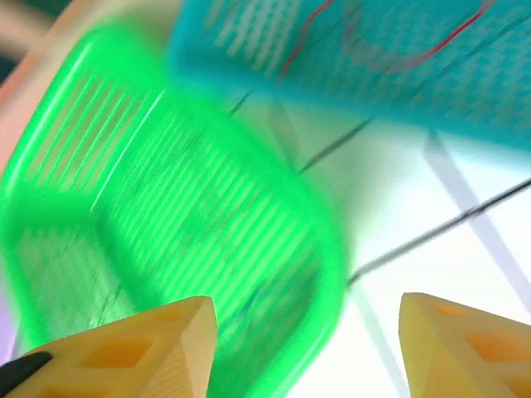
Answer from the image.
Operator: Tell me: right or left, which direction moves the gripper toward the teal basket @ (523, 90)?
[A] left
[B] right
Robot: [B] right
Operator: If the green basket @ (141, 184) is your reference, is the teal basket @ (523, 90) up or down in this image?
[A] up
[B] down
Robot: [A] up
Operator: If the robot picked up the teal basket @ (523, 90), which horizontal direction would it need to carry it to reach the green basket @ (141, 184)?
[A] right
[B] left
Robot: [B] left
Operator: To be at the teal basket @ (523, 90), must the green basket @ (141, 184) go farther from the camera or closer to it?
[A] closer
[B] farther
Robot: [A] closer
